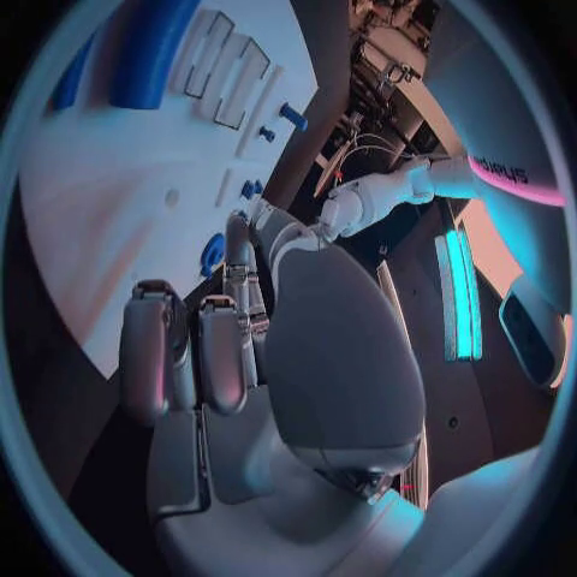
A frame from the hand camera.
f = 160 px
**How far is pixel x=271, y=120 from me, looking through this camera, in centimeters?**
about 18.6 centimeters

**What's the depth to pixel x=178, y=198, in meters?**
about 0.142 meters

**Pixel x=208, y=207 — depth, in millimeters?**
about 206 millimeters

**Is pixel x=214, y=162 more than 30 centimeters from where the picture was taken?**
no

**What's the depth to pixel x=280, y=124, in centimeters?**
about 21.5 centimeters

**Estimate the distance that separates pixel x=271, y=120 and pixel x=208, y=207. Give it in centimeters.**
about 13.6 centimeters

